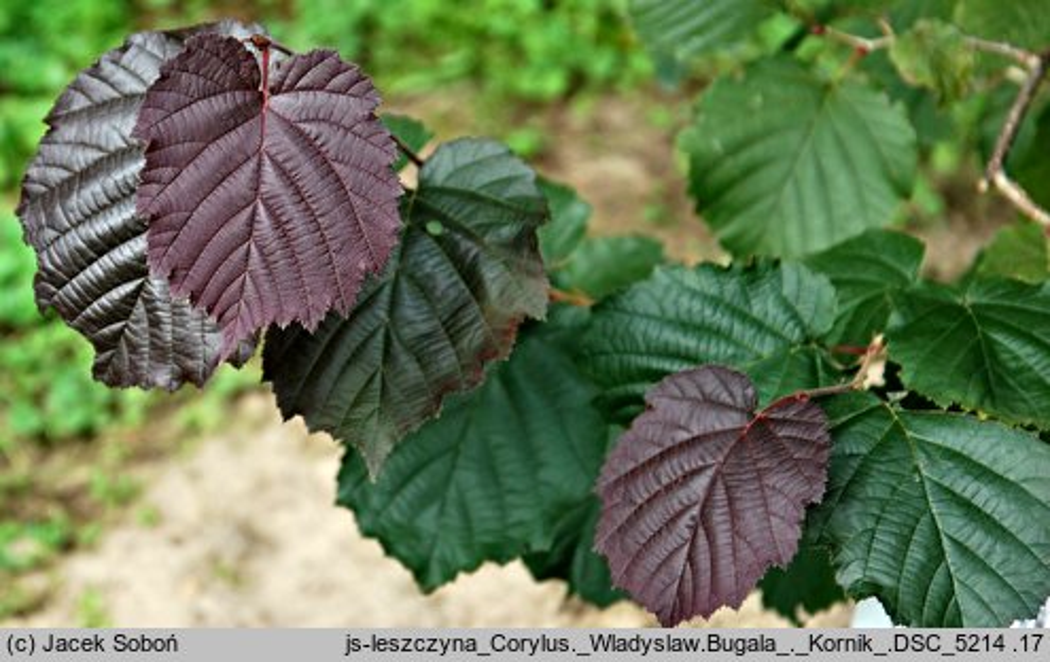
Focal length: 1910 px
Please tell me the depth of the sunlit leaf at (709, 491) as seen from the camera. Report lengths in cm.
52.0

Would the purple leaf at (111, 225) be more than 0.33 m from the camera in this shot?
Yep.

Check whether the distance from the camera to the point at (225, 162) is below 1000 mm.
Yep.

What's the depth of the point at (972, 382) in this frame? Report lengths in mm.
532

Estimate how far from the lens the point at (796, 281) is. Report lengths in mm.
580

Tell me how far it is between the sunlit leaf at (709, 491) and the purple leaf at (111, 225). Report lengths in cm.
17.6

